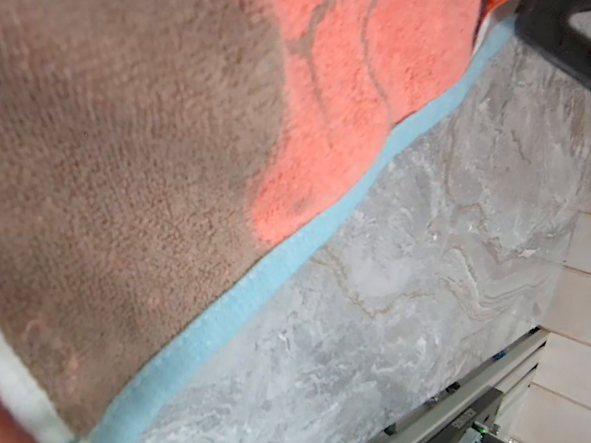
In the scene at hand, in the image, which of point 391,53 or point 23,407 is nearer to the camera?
point 23,407

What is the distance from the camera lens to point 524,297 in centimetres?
48.6

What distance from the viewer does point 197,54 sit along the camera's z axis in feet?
0.29

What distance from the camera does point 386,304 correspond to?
22.8 centimetres

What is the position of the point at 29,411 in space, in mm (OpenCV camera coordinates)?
(-49, 33, 77)

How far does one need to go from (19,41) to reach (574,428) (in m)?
0.77

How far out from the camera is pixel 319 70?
0.399 ft

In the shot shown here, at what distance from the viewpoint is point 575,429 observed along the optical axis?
2.231 ft

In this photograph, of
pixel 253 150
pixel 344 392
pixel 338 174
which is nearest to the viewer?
pixel 253 150

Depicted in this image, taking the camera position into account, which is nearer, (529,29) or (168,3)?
(168,3)

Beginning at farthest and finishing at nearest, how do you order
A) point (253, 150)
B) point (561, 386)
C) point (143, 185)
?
point (561, 386)
point (253, 150)
point (143, 185)

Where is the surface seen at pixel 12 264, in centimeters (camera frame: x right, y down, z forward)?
(-4.6, 0.7, 6.9)

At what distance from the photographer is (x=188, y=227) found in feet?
0.33

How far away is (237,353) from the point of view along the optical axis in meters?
0.14

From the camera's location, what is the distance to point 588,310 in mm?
670

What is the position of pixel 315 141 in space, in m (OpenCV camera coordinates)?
(0.004, -0.020, 0.129)

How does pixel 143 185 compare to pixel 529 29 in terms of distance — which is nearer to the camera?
pixel 143 185

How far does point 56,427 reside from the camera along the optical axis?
83mm

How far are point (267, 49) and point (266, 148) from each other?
2.1cm

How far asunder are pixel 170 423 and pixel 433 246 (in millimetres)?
165

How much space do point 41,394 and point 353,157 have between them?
10.6 centimetres

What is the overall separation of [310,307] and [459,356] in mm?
227
